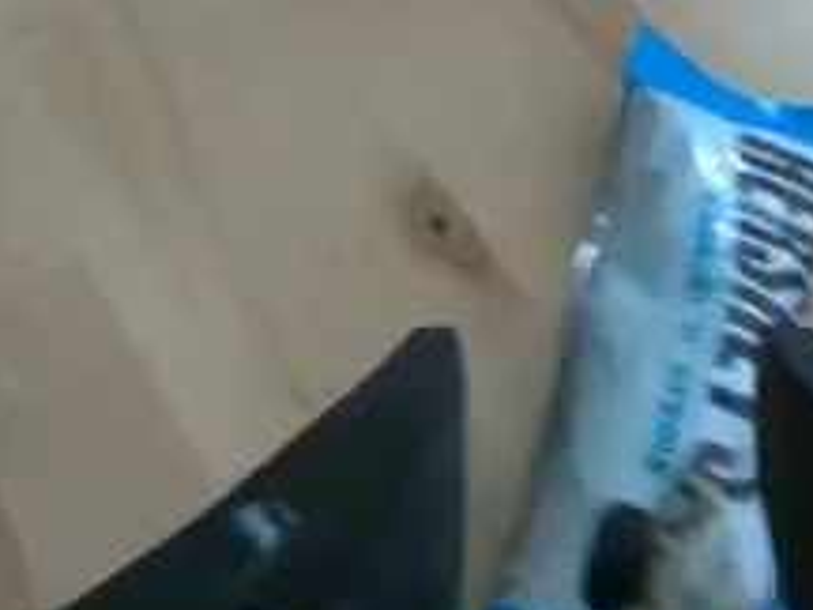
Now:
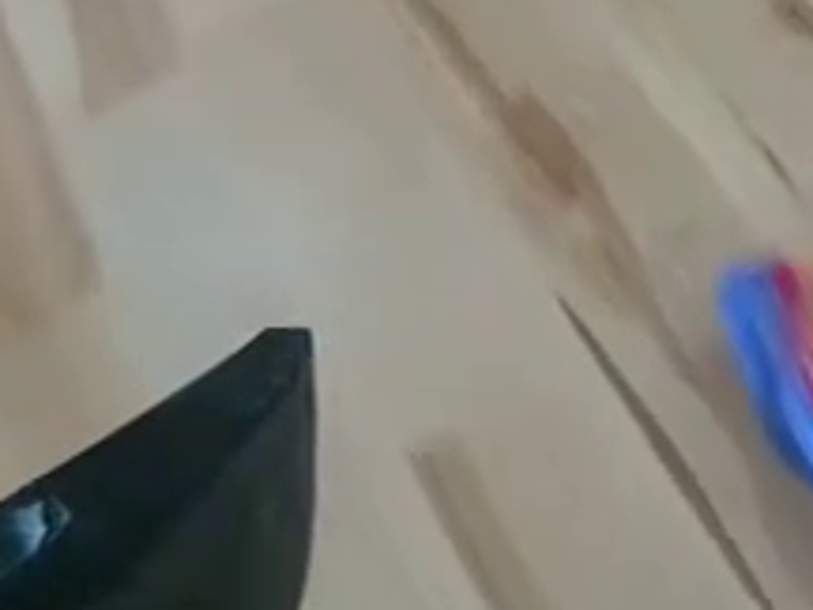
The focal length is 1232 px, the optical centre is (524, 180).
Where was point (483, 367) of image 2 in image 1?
out of view
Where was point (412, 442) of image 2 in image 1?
out of view
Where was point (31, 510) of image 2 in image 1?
on the gripper
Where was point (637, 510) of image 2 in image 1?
out of view
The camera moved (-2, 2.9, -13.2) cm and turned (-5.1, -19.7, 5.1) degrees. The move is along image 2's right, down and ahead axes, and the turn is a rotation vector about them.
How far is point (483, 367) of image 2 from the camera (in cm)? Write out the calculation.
Match in image 1: out of view, so can't triangulate
Estimated depth ≈ 25.9 cm
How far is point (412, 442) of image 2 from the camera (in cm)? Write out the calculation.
Match in image 1: out of view, so can't triangulate
Estimated depth ≈ 25.4 cm
